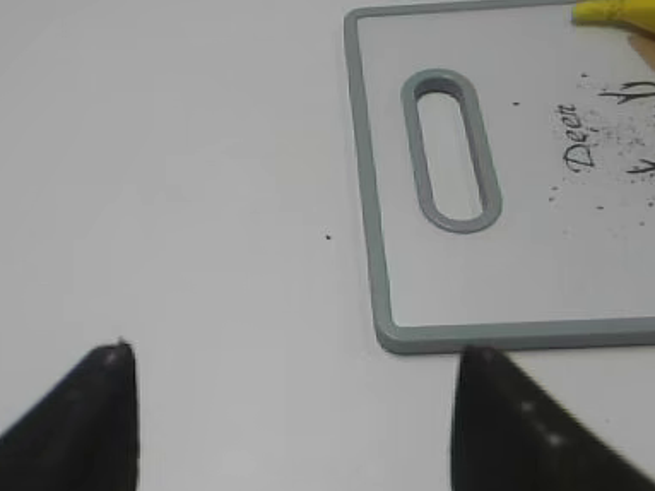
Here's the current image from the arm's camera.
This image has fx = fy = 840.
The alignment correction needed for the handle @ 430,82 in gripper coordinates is 0.079 meters to the right and 0.037 meters down.
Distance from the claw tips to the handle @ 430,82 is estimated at 0.366 meters.
